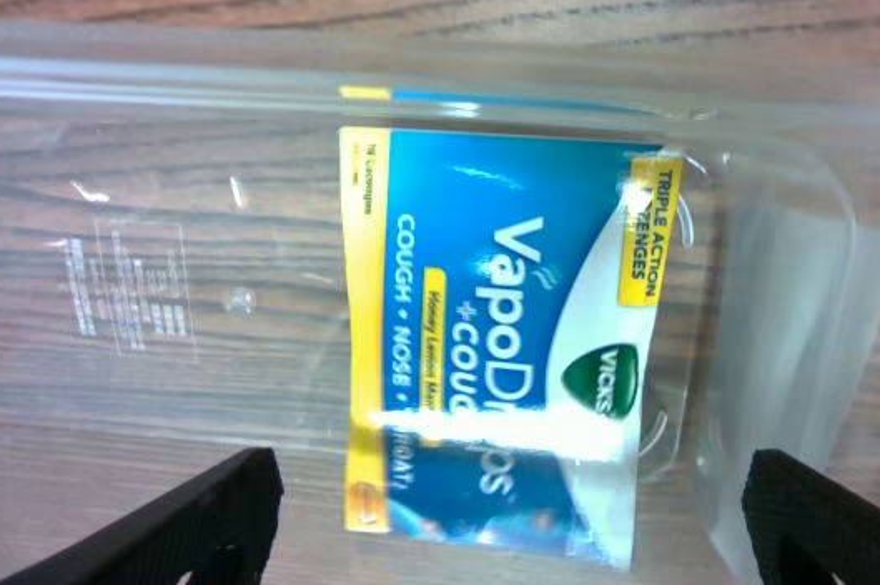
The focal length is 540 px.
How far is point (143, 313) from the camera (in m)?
0.185
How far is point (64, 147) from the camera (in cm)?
17.2
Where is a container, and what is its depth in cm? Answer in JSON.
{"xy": [850, 318], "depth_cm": 16.0}
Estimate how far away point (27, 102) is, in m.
0.169
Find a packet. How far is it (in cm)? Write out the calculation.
Location: (506, 228)
Endpoints: (352, 317), (645, 357)
Size in the image = sqrt((645 - 352)^2 + (357 - 317)^2) = 296 px
Actual size: about 7.3 cm
Distance from the camera = focal length * actual size / size in the image = 540 * 7.3 / 296 = 13.3 cm
